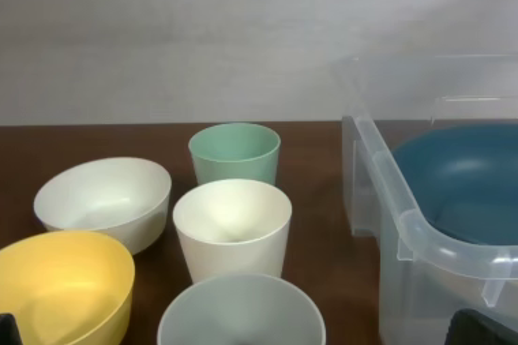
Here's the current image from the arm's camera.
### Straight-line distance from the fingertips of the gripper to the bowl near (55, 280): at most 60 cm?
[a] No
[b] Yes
b

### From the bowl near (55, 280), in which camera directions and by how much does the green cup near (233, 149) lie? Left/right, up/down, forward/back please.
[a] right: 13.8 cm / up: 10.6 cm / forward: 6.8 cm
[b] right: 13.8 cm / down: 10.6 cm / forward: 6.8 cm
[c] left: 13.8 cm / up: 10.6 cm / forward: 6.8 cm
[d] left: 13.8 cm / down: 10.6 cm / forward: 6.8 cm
a

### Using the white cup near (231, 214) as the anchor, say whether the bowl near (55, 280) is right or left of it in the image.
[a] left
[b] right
a

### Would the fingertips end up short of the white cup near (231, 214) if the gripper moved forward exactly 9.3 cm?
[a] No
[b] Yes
b

